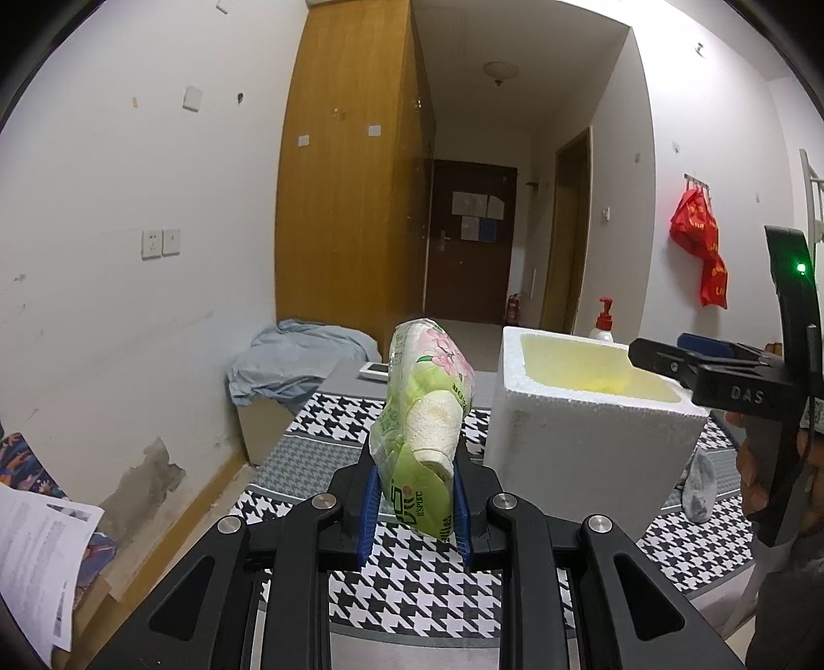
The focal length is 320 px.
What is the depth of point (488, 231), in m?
3.65
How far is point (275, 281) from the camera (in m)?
1.52
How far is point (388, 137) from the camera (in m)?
1.21
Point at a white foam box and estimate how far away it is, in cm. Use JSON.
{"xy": [590, 433], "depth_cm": 19.0}
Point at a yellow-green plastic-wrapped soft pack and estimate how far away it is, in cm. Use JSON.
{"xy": [413, 438], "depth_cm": 9.6}
